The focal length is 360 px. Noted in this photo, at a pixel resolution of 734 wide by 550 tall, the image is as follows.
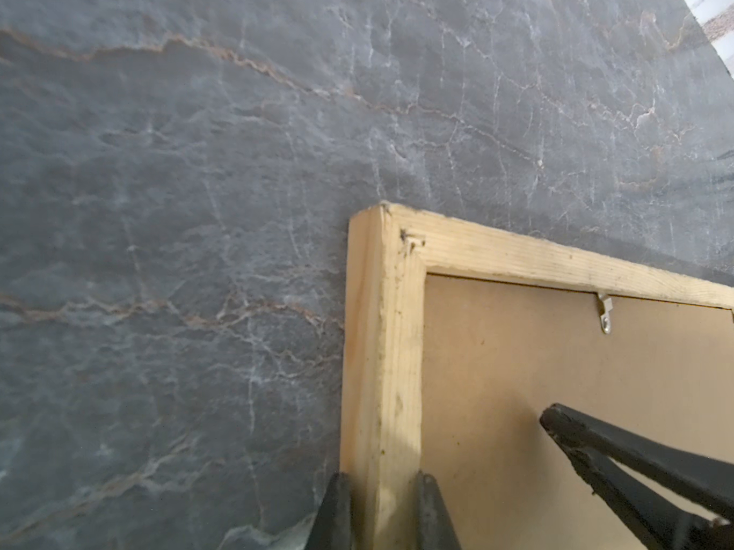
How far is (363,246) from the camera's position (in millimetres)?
101

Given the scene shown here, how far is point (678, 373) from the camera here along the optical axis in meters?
0.20

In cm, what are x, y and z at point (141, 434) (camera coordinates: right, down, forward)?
(-4.9, 3.3, 8.1)

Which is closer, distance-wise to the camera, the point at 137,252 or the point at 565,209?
the point at 137,252

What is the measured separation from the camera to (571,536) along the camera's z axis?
0.14 metres

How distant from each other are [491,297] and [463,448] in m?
0.05

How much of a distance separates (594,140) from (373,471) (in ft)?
0.66

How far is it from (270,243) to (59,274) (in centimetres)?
4.3

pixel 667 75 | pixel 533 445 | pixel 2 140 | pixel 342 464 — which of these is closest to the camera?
pixel 2 140

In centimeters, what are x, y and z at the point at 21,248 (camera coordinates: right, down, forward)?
(-6.7, -0.5, 7.4)

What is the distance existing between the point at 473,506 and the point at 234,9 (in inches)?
6.14

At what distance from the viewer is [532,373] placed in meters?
0.14

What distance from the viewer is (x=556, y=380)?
0.14 meters

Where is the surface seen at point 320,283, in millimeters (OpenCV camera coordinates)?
(-13, 3, 105)

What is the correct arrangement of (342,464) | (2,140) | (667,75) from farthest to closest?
(667,75), (342,464), (2,140)

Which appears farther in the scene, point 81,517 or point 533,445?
point 533,445

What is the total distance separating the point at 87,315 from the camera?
7.8cm

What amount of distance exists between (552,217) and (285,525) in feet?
0.52

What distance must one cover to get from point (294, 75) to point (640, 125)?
0.24m

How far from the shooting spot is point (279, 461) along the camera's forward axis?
3.76 inches

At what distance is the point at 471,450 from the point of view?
0.12 meters

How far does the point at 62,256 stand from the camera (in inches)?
3.02

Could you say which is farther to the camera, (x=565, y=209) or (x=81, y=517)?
(x=565, y=209)
